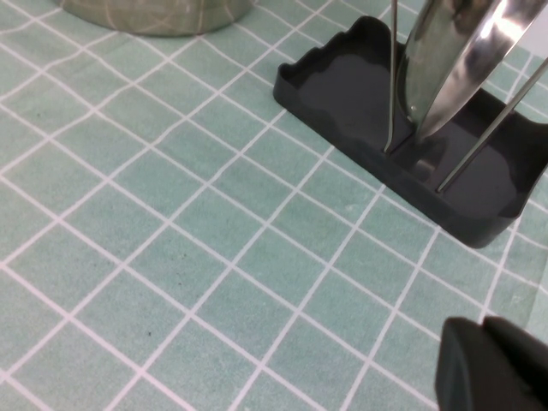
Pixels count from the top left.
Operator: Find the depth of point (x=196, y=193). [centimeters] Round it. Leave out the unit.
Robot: 33
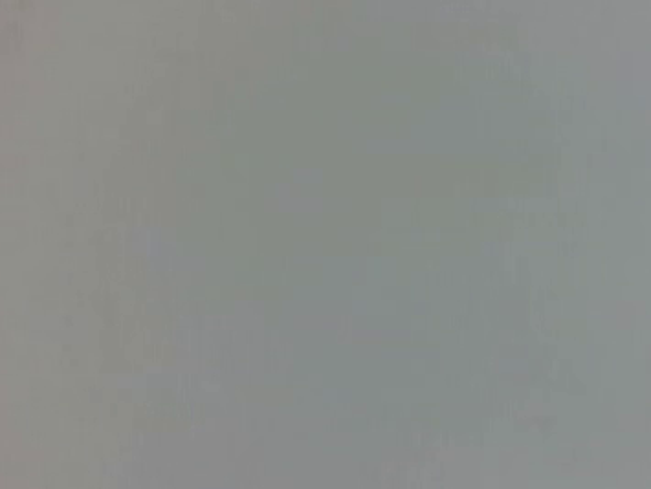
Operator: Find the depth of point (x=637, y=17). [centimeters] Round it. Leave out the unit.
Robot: 54
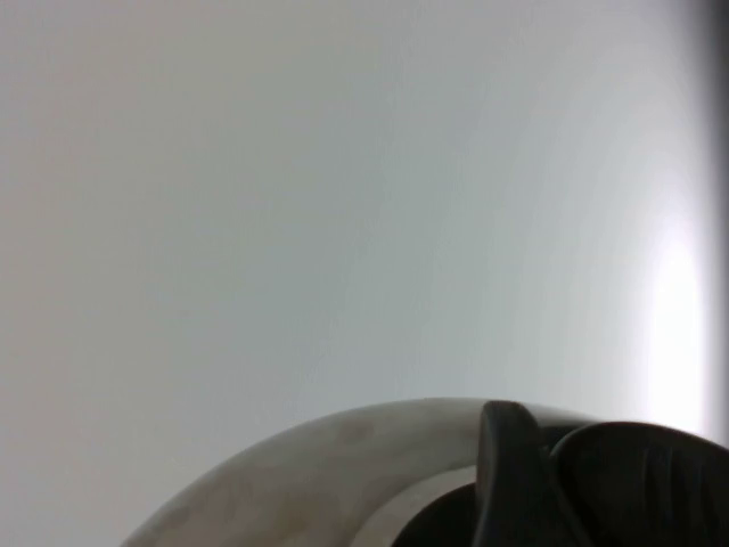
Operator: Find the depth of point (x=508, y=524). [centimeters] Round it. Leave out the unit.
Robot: 8
